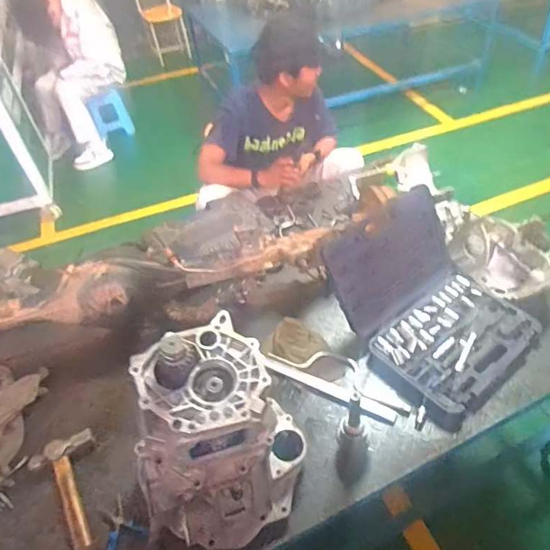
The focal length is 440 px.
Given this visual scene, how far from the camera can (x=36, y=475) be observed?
0.921m

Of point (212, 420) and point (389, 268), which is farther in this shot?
point (389, 268)

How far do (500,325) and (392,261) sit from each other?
312mm

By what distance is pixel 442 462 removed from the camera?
127.7 cm

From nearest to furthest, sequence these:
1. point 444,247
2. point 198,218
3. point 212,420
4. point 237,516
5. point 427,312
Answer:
1. point 212,420
2. point 237,516
3. point 427,312
4. point 444,247
5. point 198,218

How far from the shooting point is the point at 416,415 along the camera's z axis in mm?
953

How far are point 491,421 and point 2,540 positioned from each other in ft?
3.303

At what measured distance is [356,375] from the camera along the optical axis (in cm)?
107.5

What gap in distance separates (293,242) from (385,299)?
0.285 metres

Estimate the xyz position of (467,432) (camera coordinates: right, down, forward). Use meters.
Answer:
(0.427, 0.348, 0.928)

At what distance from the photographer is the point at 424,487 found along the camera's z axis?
1274 mm

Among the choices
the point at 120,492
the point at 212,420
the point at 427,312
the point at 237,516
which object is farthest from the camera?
the point at 427,312

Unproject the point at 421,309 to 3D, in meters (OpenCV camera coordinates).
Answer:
(0.389, 0.093, 1.129)

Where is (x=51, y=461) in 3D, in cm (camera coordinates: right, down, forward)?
(-45.8, 38.8, 93.3)

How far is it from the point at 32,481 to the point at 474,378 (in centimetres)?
96.9

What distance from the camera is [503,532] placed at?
1370 millimetres

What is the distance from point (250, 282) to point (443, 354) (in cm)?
58.4

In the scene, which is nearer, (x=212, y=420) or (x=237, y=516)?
(x=212, y=420)

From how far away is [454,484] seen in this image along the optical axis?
1.276m

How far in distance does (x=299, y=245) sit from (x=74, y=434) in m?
0.681

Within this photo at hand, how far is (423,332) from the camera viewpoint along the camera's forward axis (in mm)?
1079

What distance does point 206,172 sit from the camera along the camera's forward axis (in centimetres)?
159.7

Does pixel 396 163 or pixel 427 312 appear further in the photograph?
pixel 396 163
